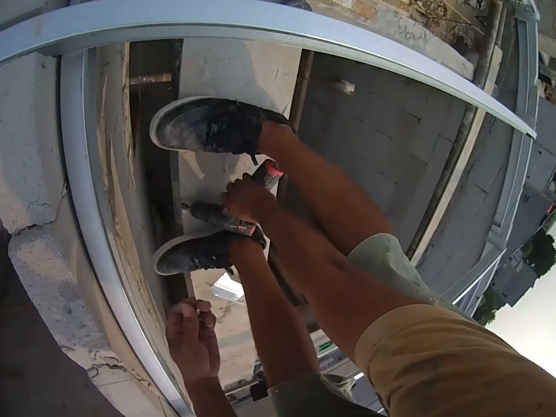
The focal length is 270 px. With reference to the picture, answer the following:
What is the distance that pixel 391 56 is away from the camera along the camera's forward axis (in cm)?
31.1

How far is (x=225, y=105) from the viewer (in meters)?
0.450

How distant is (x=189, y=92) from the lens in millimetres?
457

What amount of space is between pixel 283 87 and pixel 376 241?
1.279 feet

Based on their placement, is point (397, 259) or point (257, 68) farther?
point (257, 68)

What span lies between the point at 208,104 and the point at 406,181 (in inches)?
73.95

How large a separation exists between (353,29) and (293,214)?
0.287 metres

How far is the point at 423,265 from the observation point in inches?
72.90

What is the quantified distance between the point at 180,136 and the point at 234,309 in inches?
26.85

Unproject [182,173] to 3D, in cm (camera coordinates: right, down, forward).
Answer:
(-20.6, -7.6, 54.6)

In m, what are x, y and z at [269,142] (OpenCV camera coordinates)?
(-0.017, -0.123, 0.488)

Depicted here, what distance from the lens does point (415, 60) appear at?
328mm

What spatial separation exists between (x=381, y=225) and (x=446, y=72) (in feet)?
1.052

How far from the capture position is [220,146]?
1.543ft

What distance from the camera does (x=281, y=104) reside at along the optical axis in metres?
0.564

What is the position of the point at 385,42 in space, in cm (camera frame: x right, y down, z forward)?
(14.3, -23.4, 29.6)

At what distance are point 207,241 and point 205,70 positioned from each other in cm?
37.8

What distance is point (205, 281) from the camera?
2.474 feet

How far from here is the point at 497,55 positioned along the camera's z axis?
0.812m
